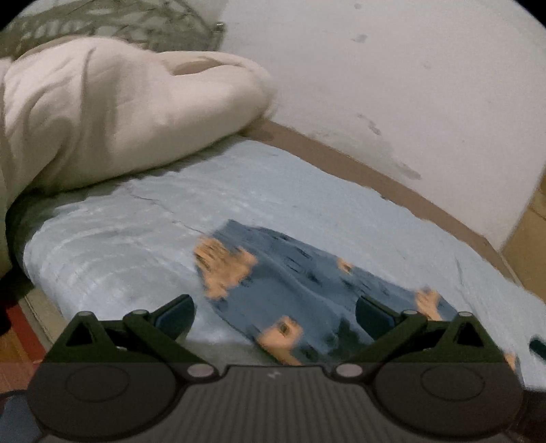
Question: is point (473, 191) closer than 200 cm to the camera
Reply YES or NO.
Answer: YES

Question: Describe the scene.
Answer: A bed with a pale grey-blue sheet stands beside a plain, light-coloured wall. A puffy cream duvet is bunched up on the left, and a crumpled blue cloth with tan patches lies in the middle. A black gripper is visible along the bottom edge.

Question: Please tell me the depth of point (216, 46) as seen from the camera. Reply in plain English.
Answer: About 136 cm.

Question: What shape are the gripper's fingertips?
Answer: Rounded, like blunt knobs

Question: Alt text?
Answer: A black gripper reaches over a bed with rumpled bedding and a patterned blue cloth.

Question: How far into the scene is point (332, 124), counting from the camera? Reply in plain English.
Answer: Maybe 136 cm.

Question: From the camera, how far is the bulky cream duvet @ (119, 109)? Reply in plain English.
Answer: 24 cm, roughly.

